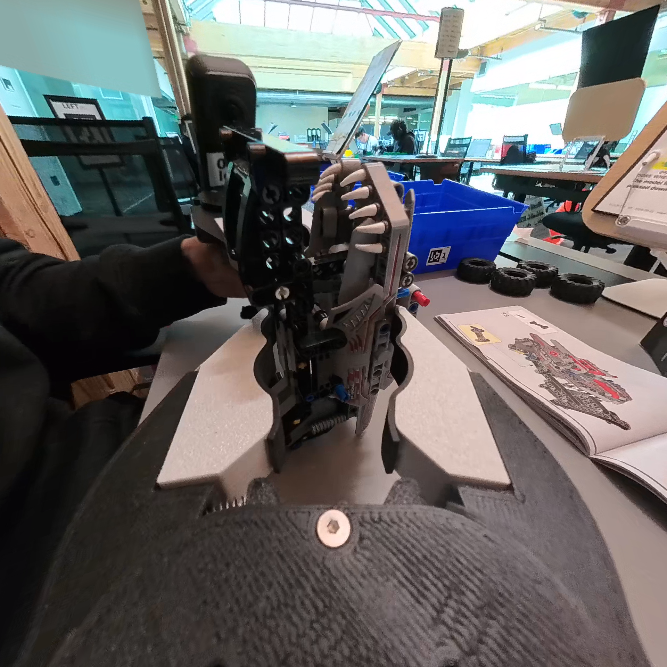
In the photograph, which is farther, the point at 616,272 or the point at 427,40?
the point at 427,40

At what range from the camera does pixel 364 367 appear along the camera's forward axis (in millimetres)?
138

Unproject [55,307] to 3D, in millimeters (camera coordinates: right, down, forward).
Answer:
(-267, -25, 269)

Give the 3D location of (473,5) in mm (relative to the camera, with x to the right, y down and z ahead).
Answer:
(2224, -5211, 4440)

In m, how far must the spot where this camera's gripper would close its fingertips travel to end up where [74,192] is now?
1.82

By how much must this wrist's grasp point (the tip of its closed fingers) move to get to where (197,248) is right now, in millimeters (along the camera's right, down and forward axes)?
(-124, -63, 103)

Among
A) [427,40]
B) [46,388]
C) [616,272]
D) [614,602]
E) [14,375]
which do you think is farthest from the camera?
[427,40]

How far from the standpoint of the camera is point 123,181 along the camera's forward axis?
49.31 inches

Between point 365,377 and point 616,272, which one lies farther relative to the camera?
point 616,272

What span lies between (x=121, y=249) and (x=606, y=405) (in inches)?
17.56

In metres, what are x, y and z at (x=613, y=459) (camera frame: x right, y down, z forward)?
(0.183, 0.083, 0.184)

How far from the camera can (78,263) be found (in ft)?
0.92

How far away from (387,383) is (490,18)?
736.5cm

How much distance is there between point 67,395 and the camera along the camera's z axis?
351mm

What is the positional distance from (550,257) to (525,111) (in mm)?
6150

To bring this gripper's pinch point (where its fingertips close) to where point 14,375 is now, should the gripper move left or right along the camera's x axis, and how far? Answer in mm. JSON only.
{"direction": "left", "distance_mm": 253}

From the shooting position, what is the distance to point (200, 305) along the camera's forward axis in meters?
0.30

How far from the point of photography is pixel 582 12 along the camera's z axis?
4531 millimetres

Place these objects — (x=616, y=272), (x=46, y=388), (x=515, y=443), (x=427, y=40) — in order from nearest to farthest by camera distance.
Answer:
(x=515, y=443)
(x=46, y=388)
(x=616, y=272)
(x=427, y=40)

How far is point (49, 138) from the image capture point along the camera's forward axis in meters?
1.00

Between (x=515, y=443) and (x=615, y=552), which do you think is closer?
(x=515, y=443)

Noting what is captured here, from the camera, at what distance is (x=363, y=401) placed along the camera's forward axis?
154mm

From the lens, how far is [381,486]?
0.580ft

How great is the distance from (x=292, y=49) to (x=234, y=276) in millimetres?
6858

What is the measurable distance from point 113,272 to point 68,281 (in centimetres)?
4.7

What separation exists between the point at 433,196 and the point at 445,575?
2.261ft

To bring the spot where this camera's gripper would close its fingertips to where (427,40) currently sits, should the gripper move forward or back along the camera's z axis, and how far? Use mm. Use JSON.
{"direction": "forward", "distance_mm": 4777}
